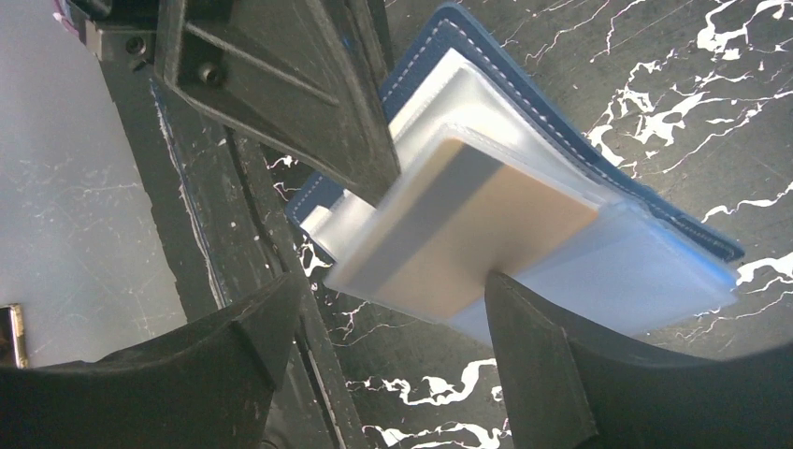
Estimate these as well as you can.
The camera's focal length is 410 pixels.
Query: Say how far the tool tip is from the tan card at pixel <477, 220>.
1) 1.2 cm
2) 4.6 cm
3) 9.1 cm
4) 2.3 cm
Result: 2)
